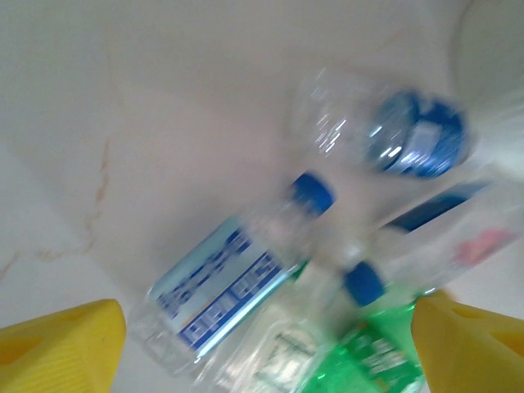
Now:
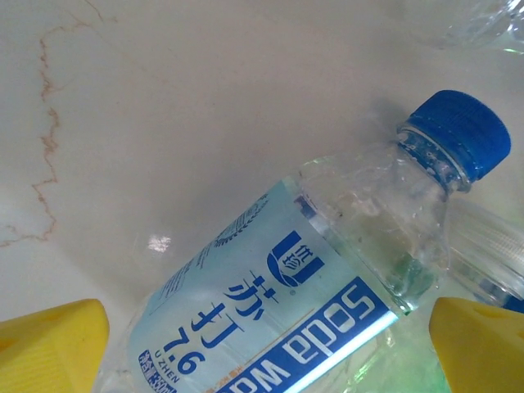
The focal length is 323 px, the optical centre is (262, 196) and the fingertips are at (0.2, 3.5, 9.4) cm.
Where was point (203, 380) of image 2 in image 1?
[191, 307]
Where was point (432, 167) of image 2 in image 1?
[301, 206]
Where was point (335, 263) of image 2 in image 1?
[257, 242]
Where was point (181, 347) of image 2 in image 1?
[181, 289]
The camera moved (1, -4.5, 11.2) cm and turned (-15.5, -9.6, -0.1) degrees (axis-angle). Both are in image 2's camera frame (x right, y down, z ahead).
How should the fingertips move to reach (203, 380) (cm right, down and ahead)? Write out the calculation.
Same point in image 1: (191, 307)
Lens distortion: small
Corrected for the turn = (191, 307) rotated by (15.5, 9.6, 0.1) degrees = (249, 214)
Disparity in y = 214 - 380 = -166 px
Pixels from centre = 214 - 196 = 18 px
Depth = (focal length * move down - pixels from centre * move ahead) / disparity = (323 * (-4.5) - 18 * 11.2) / (-166) = (-1453.5 - 201.6) / (-166) = -1655.1 / (-166) = 10.0 cm
Right of the camera = (x - centre x) * depth / focal length = (203 - 262) * 10.0 / 323 = -1.8 cm
Down from the camera = (y - centre y) * depth / focal length = (380 - 196) * 10.0 / 323 = 5.7 cm
From the fingertips = (right, down, depth) - fingertips = (-1.8, 5.7, 10.0) - (0.2, 3.5, 9.4) = (-2.0, 2.2, 0.6) cm
Would closing now pinch that exact spot? no
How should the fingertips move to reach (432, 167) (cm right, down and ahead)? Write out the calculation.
Same point in image 1: (301, 206)
Lens distortion: small
Corrected for the turn = (301, 206) rotated by (15.5, 9.6, 0.1) degrees = (360, 116)
Disparity in x = 360 - 432 = -72 px
Pixels from centre = 360 - 262 = 98 px
Depth = (focal length * move right - pixels from centre * move ahead) / disparity = (323 * 1 - 98 * 11.2) / (-72) = (323 - 1097.6) / (-72) = -774.6 / (-72) = 10.8 cm
Right of the camera = (x - centre x) * depth / focal length = (432 - 262) * 10.8 / 323 = 5.7 cm
Down from the camera = (y - centre y) * depth / focal length = (167 - 196) * 10.8 / 323 = -1.0 cm
From the fingertips = (right, down, depth) - fingertips = (5.7, -1.0, 10.8) - (0.2, 3.5, 9.4) = (5.5, -4.5, 1.4) cm
Would closing now pinch that exact spot? no
